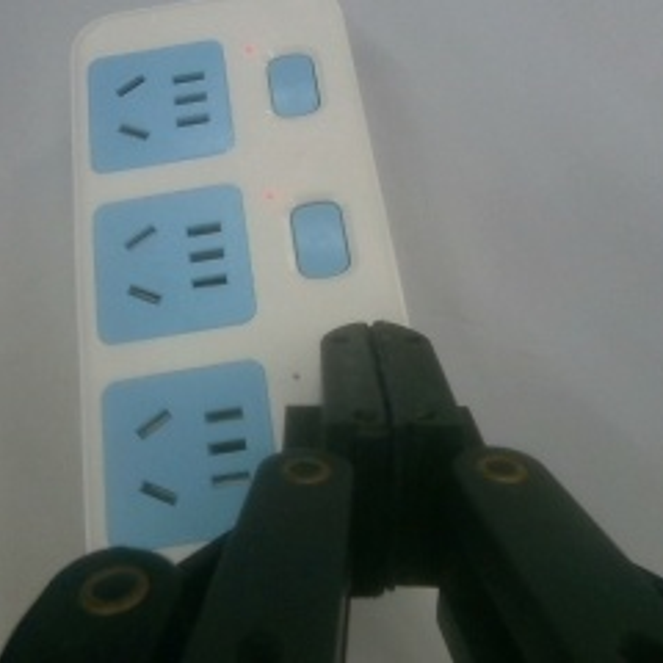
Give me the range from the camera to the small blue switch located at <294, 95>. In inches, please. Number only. 6
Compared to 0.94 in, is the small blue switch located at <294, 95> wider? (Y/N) N.
